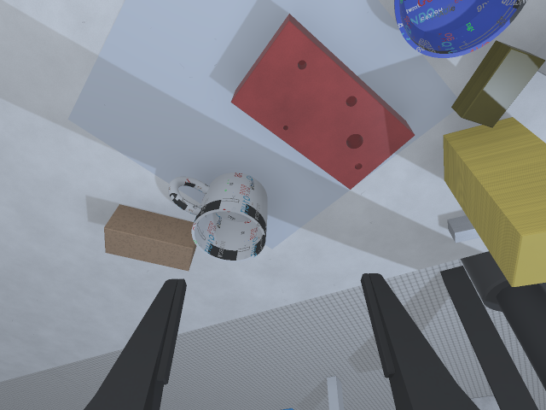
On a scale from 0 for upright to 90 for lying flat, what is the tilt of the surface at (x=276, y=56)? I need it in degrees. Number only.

90

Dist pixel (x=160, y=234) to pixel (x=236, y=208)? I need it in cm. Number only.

12.5

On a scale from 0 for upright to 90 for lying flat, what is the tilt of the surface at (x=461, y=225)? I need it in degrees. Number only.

0

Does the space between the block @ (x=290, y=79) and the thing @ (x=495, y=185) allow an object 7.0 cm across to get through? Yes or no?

No.

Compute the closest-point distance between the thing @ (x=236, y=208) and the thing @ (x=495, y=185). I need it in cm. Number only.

19.1

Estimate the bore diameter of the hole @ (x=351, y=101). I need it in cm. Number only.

0.9

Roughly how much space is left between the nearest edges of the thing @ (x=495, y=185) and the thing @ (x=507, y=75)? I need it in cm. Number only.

0.9

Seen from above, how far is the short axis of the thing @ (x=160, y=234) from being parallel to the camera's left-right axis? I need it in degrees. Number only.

77

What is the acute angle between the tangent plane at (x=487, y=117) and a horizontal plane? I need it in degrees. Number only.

0

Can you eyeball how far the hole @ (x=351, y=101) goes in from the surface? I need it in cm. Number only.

0.7

